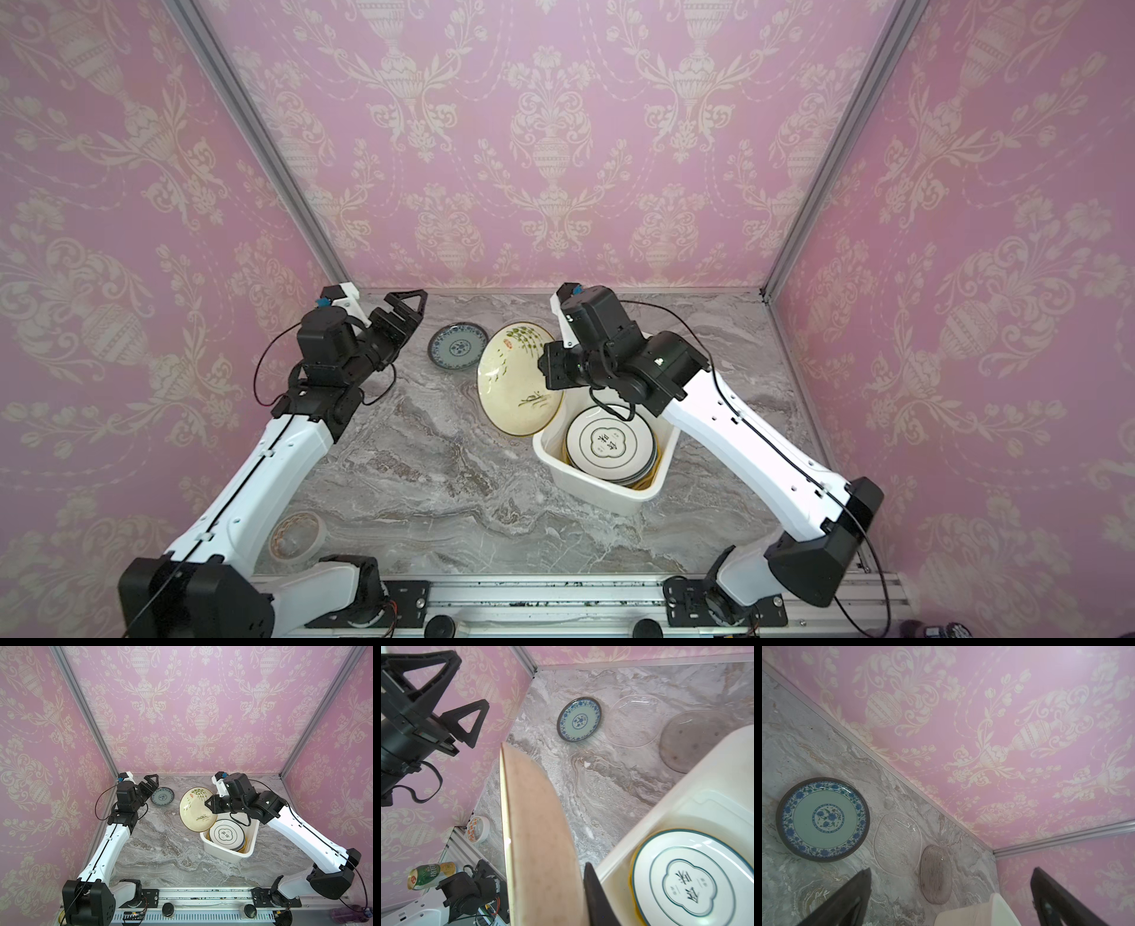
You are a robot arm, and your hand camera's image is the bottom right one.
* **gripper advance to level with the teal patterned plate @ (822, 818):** 0.186 meters
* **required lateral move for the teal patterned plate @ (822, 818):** Left
